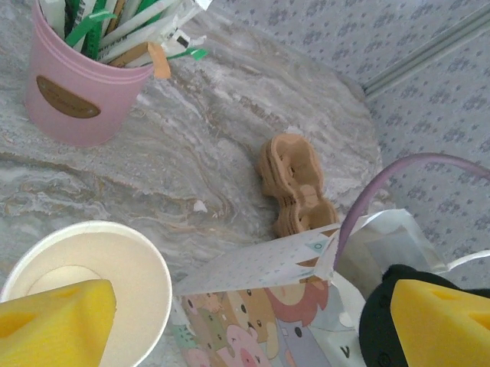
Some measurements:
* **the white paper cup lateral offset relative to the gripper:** Left: 13 centimetres.
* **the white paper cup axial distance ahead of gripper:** 12 centimetres.
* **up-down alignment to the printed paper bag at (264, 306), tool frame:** Down: 9 centimetres.
